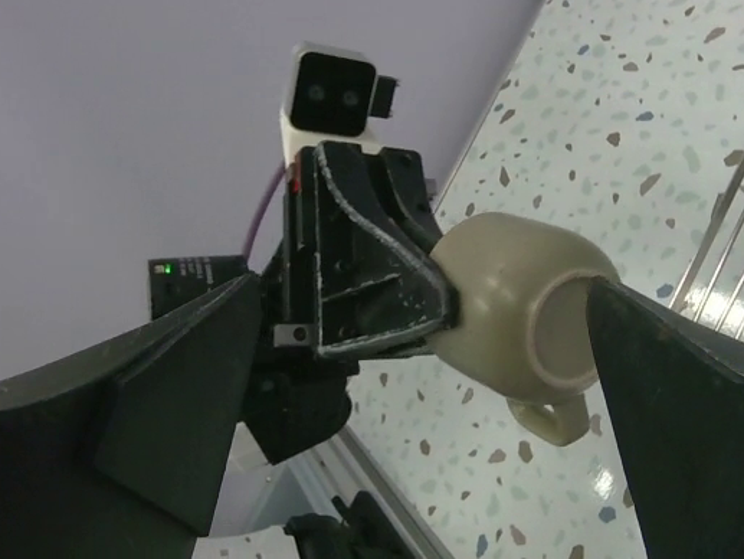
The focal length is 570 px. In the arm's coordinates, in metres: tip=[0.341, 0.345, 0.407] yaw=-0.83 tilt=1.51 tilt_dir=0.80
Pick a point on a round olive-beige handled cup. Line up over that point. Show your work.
Round olive-beige handled cup: at (520, 271)
Spot straight below the gripper: (516, 335)
Offset right in the picture ≈ 0.008 m
Offset up in the picture ≈ 0.017 m
Picture right, in the arm's axes = (cos(yaw), sin(yaw)) = (cos(-0.83), sin(-0.83)) = (0.675, -0.738)
Picture up, in the arm's axes = (-sin(yaw), cos(yaw)) = (0.738, 0.675)
Move = offset right * picture right + offset up * picture up = 0.008 * (0.675, -0.738) + 0.017 * (0.738, 0.675) = (0.018, 0.006) m
New position = tip + move = (0.341, 0.345) + (0.018, 0.006) = (0.359, 0.351) m
Length of the move = sqrt(0.018^2 + 0.006^2) = 0.019 m
Lined up before moving (within 0.02 m)? 0.019 < 0.02, so yes
